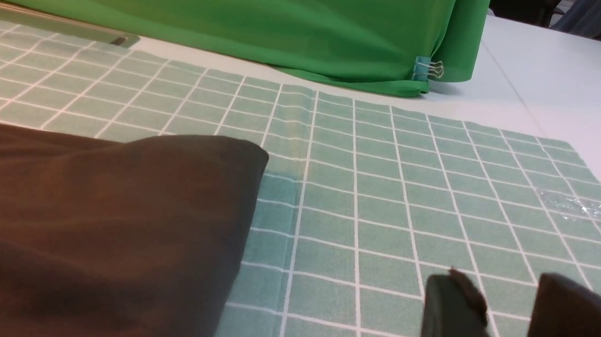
**Question:** Estimate depth: the spot at 64,197.
a) 0.19 m
b) 1.28 m
c) 0.68 m
d) 0.36 m
**Answer:** d

**Question:** Please report the distance between the lens and the spot at 432,246.
a) 0.40 m
b) 0.20 m
c) 0.10 m
d) 0.05 m
**Answer:** a

**Question:** What depth does the camera see the binder clip located at 429,69 at?
a) 0.67 m
b) 1.38 m
c) 0.33 m
d) 2.86 m
**Answer:** a

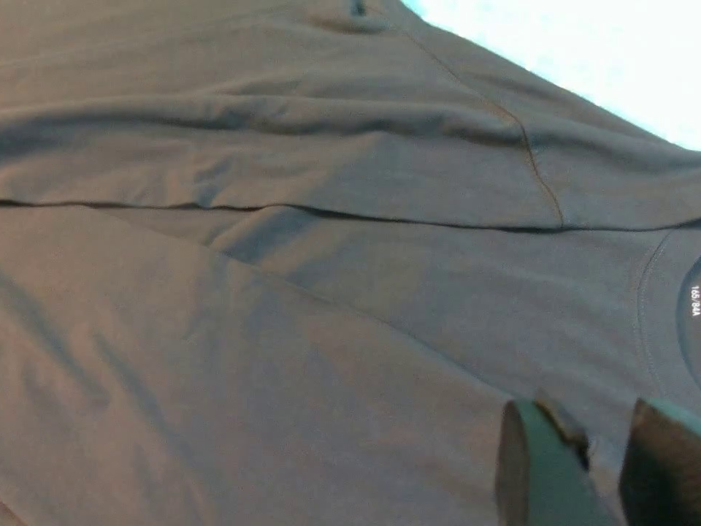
**Question:** Estimate depth: the shirt located at 228,291.
a) 0.24 m
b) 0.38 m
**Answer:** b

**Question:** Please report the distance between the lens and the spot at 81,351.
a) 1.51 m
b) 0.94 m
c) 0.59 m
d) 0.37 m
**Answer:** d

**Question:** What depth does the camera see the spot at 150,373 at?
a) 0.36 m
b) 0.61 m
**Answer:** a

